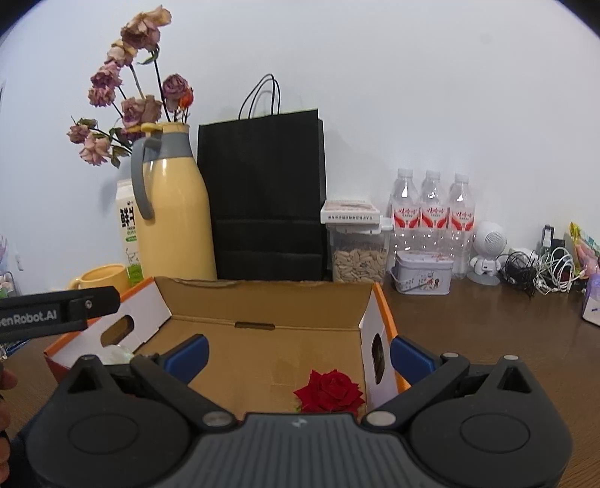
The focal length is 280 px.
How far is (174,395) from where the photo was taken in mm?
64

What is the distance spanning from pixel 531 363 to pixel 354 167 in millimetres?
494

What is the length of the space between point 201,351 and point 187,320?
308 millimetres

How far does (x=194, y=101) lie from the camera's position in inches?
22.05

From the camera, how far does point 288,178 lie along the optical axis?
48.1 centimetres

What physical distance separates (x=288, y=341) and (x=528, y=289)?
526mm

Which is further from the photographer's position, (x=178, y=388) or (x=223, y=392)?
(x=223, y=392)

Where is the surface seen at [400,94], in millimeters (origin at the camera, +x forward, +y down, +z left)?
(484, -380, -214)

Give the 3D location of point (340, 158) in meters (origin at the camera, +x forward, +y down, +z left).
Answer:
(0.559, -0.240, -0.085)

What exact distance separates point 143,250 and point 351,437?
0.461 m

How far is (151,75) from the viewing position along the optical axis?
1.791ft

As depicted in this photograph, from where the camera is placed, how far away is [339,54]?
47.4cm

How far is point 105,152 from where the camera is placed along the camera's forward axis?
0.436 meters

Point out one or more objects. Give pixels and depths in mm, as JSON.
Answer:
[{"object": "small tin", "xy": [422, 276], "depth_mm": 468}, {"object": "seed jar", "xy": [358, 250], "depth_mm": 486}, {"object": "red rose", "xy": [330, 390], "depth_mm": 220}]

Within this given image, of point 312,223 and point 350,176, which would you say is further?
point 350,176

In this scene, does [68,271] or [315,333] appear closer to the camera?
[315,333]

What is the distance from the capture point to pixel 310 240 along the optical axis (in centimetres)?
50.5

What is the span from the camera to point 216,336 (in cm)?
36.4
